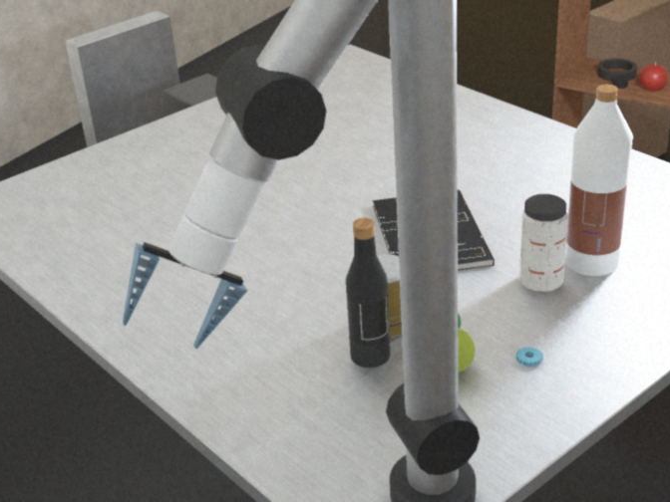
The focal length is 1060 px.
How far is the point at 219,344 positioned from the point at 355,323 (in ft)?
0.770

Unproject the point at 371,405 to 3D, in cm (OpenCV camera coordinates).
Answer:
(5.1, 21.8, 148.5)

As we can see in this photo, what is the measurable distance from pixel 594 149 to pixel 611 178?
0.187 ft

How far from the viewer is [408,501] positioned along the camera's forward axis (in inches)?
50.56

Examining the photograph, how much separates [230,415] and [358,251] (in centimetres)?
29.3

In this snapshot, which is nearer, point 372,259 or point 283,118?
point 283,118

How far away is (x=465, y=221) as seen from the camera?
1.858 m

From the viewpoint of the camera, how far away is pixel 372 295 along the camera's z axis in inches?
58.47

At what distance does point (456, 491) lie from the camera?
1292 millimetres

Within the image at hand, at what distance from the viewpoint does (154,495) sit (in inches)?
94.01

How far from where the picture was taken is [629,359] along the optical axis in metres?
1.537

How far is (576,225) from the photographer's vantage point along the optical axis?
168.7cm

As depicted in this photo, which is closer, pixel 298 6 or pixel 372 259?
pixel 298 6

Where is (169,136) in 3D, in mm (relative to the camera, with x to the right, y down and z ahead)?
(-349, -241, 2236)

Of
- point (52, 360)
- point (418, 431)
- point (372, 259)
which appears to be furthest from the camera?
point (52, 360)

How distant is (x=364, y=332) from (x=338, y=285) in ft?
0.752

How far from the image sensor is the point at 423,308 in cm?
113.7

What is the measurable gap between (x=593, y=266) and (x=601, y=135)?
0.231 metres

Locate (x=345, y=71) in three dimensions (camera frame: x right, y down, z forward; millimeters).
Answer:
(24, -421, 2473)

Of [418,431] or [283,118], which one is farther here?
[418,431]

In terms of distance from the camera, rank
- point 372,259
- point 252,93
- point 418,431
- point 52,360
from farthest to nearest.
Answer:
point 52,360 > point 372,259 > point 418,431 > point 252,93

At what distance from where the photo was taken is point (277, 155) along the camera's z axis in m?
0.988

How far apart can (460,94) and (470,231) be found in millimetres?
592
